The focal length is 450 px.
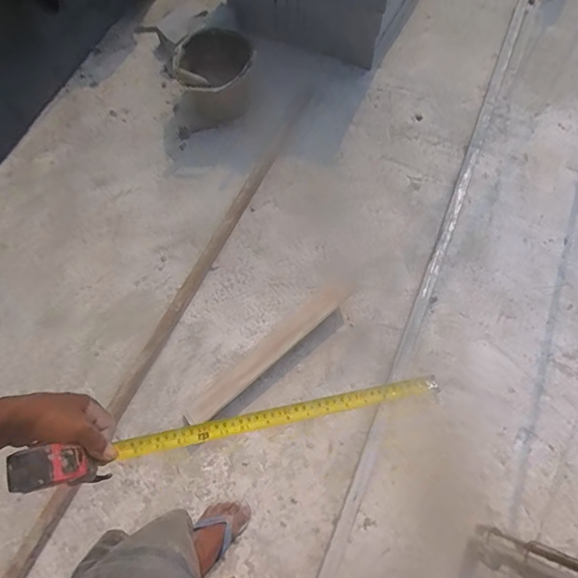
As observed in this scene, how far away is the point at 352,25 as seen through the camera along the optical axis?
1.60 meters

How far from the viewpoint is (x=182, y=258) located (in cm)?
138.3

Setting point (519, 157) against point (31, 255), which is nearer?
point (31, 255)

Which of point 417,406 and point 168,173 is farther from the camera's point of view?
point 168,173

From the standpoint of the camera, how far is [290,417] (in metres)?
0.55

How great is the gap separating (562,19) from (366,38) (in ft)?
2.83

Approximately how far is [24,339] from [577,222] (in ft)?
5.74

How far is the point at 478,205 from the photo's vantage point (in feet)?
4.78

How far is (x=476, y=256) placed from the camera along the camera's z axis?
139.5 centimetres

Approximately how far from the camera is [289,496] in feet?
3.72

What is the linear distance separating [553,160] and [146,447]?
63.53 inches

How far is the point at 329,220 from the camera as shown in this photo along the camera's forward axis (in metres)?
1.44

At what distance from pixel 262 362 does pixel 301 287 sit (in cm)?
28.4

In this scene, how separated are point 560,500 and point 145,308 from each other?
1.22m

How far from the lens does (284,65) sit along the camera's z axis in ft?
5.03

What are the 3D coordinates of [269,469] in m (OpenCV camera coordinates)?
(-0.051, 0.470, 1.162)

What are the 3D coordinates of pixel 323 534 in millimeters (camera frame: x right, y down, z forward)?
(86, 605, 1103)

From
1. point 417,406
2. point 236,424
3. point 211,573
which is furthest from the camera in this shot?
point 417,406

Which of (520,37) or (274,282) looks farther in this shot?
(520,37)

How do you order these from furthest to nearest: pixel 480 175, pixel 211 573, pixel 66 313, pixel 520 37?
pixel 520 37 > pixel 480 175 > pixel 66 313 > pixel 211 573

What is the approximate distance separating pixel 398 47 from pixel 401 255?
0.90 metres

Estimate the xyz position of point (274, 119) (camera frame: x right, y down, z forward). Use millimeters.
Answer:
(-50, -584, 1548)

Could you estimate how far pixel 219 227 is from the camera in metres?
1.42
